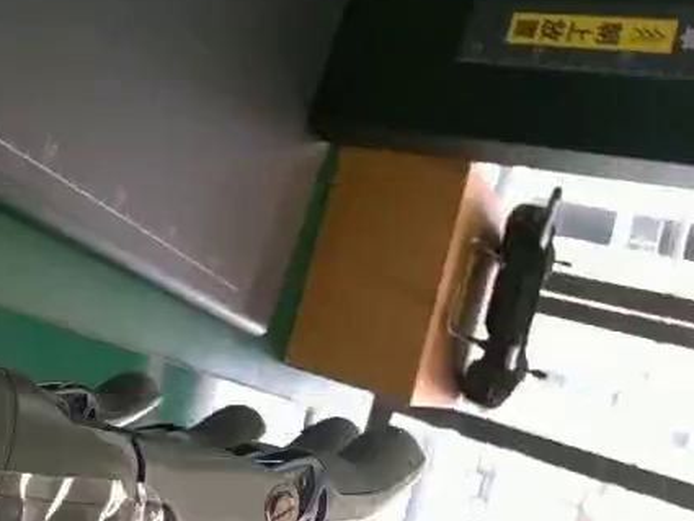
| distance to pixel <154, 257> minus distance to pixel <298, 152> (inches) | -4.7 |
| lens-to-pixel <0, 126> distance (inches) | 9.9 |
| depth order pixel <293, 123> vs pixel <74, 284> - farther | pixel <293, 123> |
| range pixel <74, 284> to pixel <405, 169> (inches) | 12.4 |
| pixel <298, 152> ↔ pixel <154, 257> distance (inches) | 6.1 |
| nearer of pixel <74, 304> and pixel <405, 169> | pixel <74, 304> |
